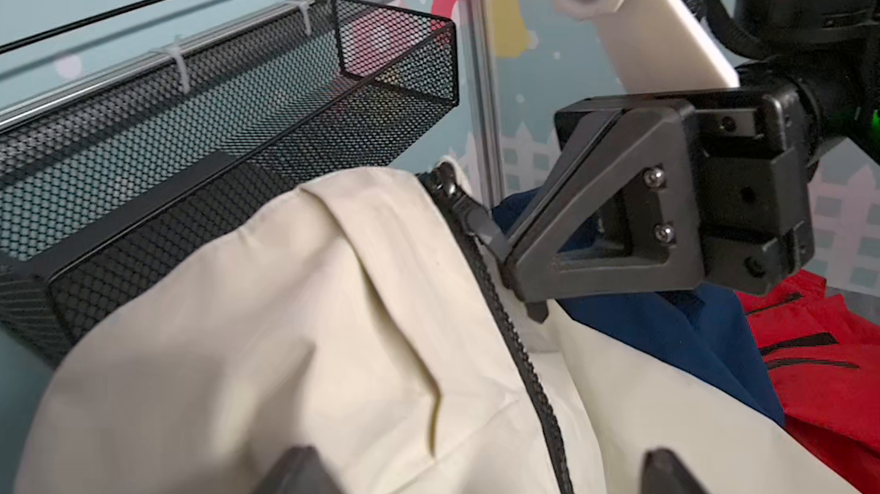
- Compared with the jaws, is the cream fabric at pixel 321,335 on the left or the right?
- Looks like left.
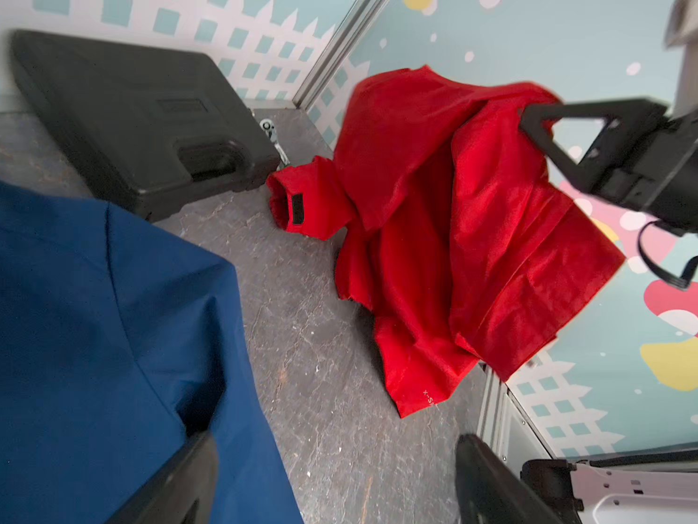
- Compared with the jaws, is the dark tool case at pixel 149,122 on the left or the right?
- Looks like left.
